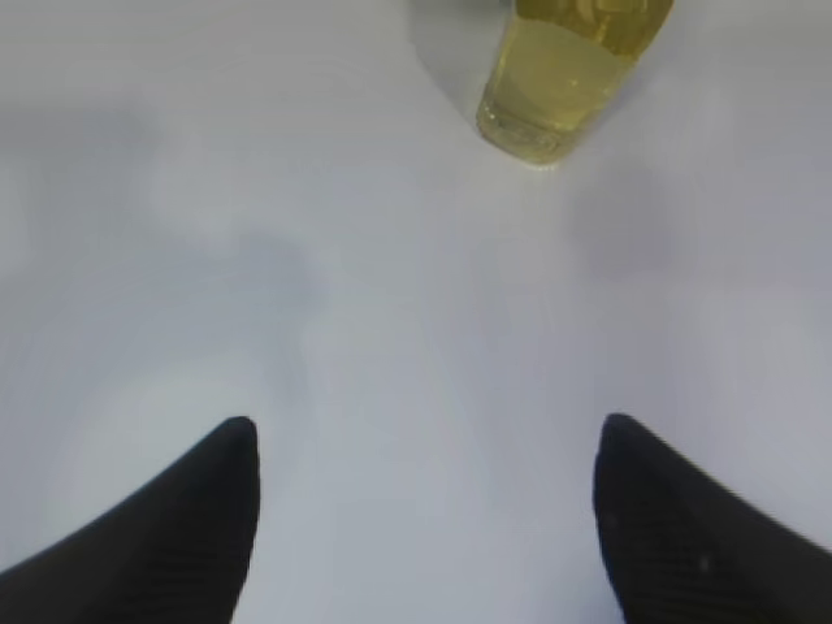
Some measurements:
Would you need to slide right to line up with the bottle at (570, 51)? Yes or no? Yes.
Tell me the up/down offset of the bottle at (570, 51) relative to the end effector's line of sight in the wrist image. Use a full sentence. In the wrist view, the vertical jog that puts the tool tip in line with the bottle at (570, 51) is 7.0 centimetres up.
Would the bottle at (570, 51) remain out ahead of the end effector after it moves 40 centimetres forward? Yes or no? No.
